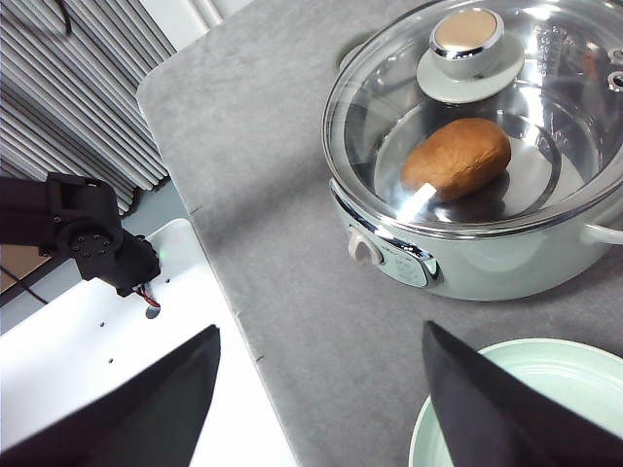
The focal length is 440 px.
* **depth at the lid knob at (468,35):** 28 cm
* **foreground pick, the spot at (188,90) vs the spot at (160,260):** The spot at (160,260)
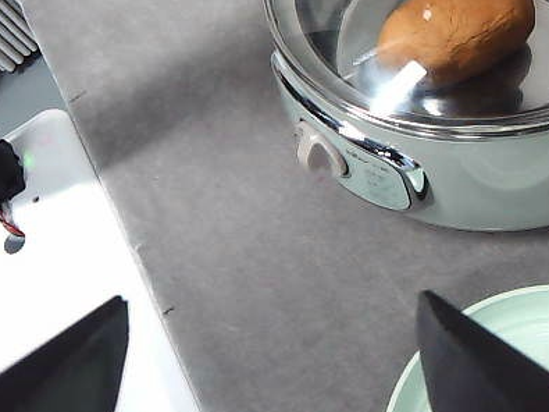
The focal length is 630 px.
* **depth at the tabletop at (175,112):** 50 cm
* **foreground pick, the spot at (177,130) vs the potato at (457,22):** The potato at (457,22)
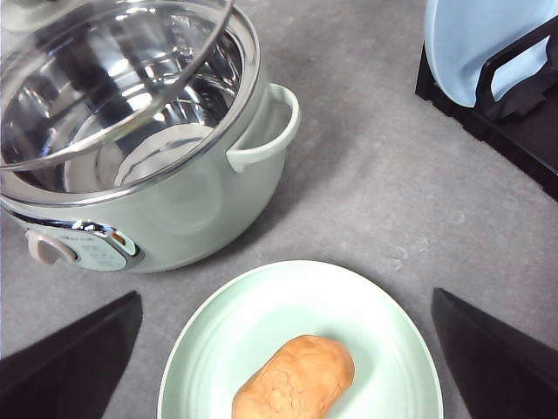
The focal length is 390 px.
* **depth at the potato at (296,380):** 25 cm
* **foreground pick, the spot at (180,194) vs the spot at (403,270):** The spot at (180,194)
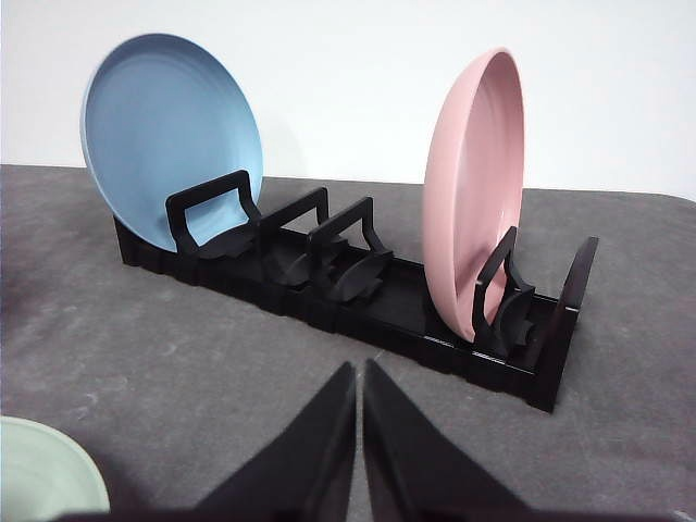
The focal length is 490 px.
* **depth at the black dish rack at (359,295):** 42 cm
* **foreground pick, the upright pink plate at (473,189) vs the upright blue plate at (169,140):** The upright pink plate
